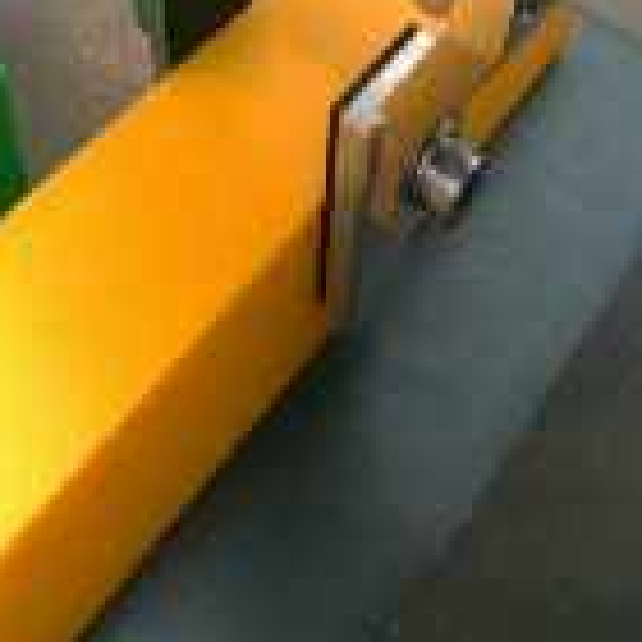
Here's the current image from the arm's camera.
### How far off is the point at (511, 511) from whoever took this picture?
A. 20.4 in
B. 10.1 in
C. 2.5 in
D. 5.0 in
D

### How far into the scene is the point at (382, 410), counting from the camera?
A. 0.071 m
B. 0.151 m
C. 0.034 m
B

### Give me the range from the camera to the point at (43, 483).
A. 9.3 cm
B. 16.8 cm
A

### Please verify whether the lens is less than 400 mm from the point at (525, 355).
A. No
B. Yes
B

